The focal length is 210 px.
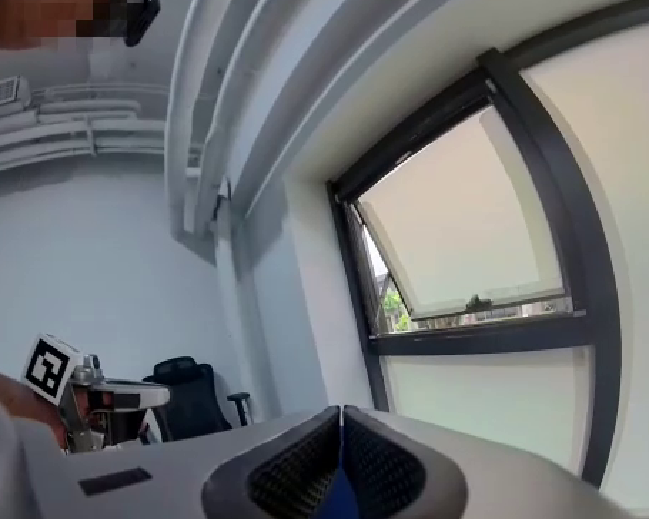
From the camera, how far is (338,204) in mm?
1049

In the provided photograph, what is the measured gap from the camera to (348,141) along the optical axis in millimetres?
831

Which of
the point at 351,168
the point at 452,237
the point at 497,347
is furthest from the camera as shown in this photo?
the point at 351,168

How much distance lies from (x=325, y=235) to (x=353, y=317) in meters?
0.395

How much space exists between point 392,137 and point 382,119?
3.28 inches

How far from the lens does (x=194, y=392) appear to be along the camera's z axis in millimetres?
1062

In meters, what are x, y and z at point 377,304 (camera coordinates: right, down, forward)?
(0.247, 0.208, 0.968)

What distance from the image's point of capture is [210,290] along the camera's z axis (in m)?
1.375

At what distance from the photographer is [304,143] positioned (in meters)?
0.813

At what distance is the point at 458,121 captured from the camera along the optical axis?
1.927ft

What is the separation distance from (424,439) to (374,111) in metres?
0.878

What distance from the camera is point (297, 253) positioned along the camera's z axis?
89.0 cm

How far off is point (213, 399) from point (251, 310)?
0.632 meters

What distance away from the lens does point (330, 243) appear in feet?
3.295

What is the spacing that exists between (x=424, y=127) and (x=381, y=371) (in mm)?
1018

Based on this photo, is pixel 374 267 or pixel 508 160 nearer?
pixel 508 160

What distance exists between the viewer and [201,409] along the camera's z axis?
3.377 feet

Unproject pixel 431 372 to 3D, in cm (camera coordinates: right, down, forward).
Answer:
(41.2, 43.1, 69.3)

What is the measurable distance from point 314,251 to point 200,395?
3.690 feet

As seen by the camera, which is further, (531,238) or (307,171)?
(307,171)

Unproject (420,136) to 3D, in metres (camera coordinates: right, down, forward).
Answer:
(0.324, -0.449, 0.686)

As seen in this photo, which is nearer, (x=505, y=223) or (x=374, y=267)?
(x=505, y=223)

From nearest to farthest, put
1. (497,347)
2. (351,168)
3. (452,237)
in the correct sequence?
(497,347), (452,237), (351,168)
